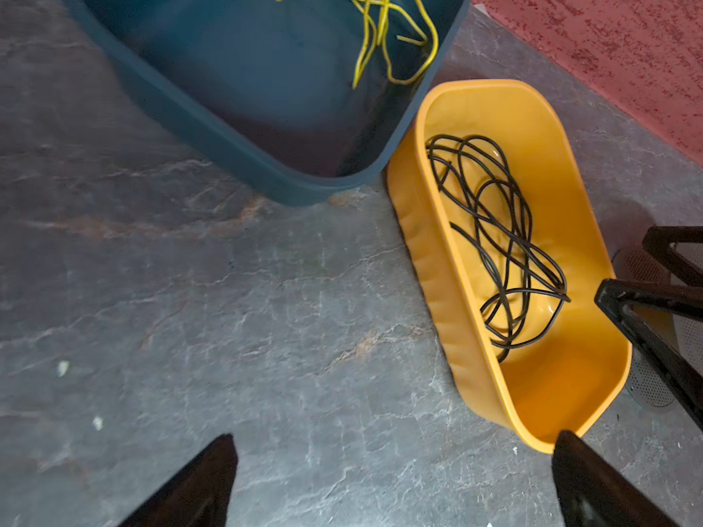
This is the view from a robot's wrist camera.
How far into the scene is the spot at pixel (42, 369), counting from the camera, in mm? Leave out the unit.
174

The spot at pixel (414, 431) closer than 100 mm to the lens? Write 1 for yes and 0 for no.
0

Is it the spot at pixel (439, 388) or the spot at pixel (276, 300) that's closer to the camera?
spot at pixel (276, 300)

